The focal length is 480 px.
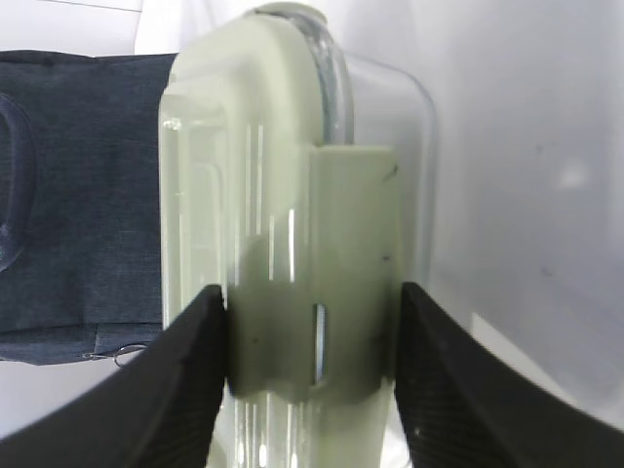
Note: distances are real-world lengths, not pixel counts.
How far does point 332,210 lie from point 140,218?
0.293m

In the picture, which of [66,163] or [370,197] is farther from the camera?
[66,163]

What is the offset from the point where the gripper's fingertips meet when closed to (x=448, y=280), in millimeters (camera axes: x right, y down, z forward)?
(37, -8, 9)

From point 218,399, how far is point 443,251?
6.9 centimetres

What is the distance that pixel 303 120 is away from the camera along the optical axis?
0.084 metres

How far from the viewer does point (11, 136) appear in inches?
11.72

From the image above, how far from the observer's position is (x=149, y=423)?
2.55 inches

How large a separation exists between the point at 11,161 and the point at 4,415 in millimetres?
797

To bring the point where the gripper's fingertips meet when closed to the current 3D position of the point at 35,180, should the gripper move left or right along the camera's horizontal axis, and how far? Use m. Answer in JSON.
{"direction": "left", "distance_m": 0.166}

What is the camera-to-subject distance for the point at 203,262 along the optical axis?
0.134 meters

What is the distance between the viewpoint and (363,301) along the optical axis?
91 millimetres

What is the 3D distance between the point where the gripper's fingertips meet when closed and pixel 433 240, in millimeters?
42

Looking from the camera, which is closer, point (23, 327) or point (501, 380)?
point (501, 380)

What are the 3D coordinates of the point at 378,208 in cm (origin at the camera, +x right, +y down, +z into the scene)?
(1.2, -0.2, 8.8)

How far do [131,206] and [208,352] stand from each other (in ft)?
0.907

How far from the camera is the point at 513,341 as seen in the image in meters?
0.112

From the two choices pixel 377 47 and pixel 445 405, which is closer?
pixel 445 405

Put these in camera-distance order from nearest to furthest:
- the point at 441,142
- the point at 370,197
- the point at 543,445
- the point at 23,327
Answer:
the point at 543,445, the point at 370,197, the point at 441,142, the point at 23,327

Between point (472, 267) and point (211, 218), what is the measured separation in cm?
6.9

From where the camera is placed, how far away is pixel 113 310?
1.122 feet

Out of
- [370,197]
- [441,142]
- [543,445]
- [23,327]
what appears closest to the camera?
[543,445]

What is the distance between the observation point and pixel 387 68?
15.1cm

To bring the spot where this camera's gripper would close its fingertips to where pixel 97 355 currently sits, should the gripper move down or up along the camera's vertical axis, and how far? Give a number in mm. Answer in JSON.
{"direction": "down", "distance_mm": 83}

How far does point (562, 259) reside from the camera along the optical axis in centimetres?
9.9

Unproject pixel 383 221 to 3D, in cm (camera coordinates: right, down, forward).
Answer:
(1.3, 0.1, 8.9)

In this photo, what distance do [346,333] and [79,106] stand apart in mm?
329

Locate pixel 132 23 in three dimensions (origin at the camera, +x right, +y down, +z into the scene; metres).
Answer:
(-0.294, -0.311, 0.778)
